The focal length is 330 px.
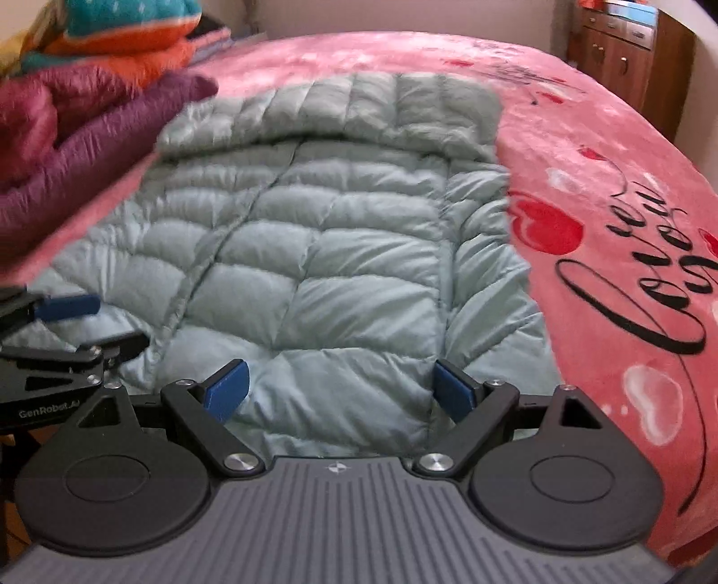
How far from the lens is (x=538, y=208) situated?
24.5 cm

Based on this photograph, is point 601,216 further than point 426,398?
Yes

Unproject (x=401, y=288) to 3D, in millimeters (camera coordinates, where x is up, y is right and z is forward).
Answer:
(4, 29, 187)

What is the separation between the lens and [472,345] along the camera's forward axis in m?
0.160

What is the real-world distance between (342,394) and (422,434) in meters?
0.042

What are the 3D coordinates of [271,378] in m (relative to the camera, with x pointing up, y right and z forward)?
(-0.043, -0.041, 0.167)

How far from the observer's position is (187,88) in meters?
0.476

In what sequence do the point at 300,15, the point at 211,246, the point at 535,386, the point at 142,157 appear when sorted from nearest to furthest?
the point at 535,386
the point at 211,246
the point at 142,157
the point at 300,15

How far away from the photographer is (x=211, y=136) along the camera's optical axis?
0.331 metres

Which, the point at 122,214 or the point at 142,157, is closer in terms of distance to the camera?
the point at 122,214

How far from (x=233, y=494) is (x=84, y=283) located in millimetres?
290

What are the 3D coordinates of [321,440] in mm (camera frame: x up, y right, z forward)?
(-69, -14, 148)

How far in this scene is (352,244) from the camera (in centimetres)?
21.2

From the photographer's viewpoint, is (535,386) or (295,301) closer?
(535,386)

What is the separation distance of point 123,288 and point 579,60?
248.0 cm

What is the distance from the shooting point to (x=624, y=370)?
0.146 meters

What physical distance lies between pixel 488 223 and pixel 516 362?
0.358 ft

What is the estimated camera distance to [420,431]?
141mm

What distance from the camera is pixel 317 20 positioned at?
1.752 metres

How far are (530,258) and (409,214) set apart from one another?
0.303 ft

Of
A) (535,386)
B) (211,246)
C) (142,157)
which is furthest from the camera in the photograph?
(142,157)

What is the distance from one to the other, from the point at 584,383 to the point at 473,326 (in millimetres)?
77

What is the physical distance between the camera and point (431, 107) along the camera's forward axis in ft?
1.003
